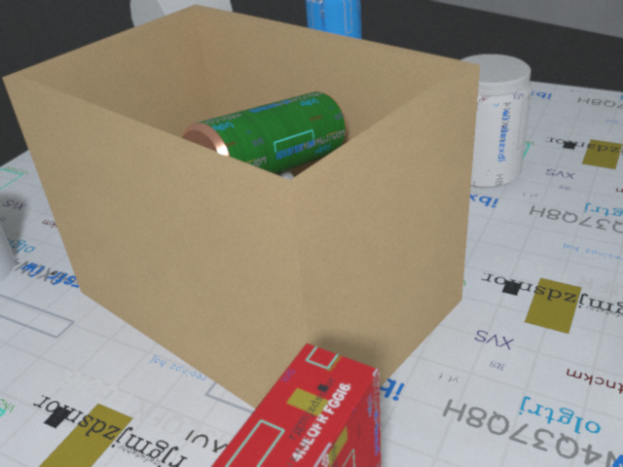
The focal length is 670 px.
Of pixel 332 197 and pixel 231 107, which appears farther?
pixel 231 107

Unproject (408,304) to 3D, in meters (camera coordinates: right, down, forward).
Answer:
(0.074, 0.054, 0.509)

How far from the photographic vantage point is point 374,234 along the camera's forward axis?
16.98 inches

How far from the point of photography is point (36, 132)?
1.721 feet

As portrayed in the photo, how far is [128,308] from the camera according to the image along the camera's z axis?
583 mm

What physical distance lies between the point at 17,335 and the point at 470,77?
448 mm

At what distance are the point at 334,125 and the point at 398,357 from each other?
190 millimetres

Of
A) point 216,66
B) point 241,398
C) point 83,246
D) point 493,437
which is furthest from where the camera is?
point 216,66

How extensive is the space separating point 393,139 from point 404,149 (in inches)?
0.68

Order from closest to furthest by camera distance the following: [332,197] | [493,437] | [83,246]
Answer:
[332,197], [493,437], [83,246]

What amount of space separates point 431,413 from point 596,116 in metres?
0.534

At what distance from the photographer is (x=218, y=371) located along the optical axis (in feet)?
1.716

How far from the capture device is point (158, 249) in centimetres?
48.6

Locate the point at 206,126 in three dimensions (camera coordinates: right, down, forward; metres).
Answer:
(-0.070, -0.072, 0.447)

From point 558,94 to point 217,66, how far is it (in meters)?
0.509

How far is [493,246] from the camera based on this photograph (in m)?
0.654

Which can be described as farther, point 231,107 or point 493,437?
point 231,107

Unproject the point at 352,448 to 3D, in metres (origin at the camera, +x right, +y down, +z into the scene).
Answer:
(0.019, 0.100, 0.310)

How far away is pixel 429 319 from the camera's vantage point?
553 mm

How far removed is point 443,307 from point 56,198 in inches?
13.44

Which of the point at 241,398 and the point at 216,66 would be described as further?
the point at 216,66

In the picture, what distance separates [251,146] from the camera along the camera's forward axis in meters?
0.458

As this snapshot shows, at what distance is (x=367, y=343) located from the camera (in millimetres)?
478
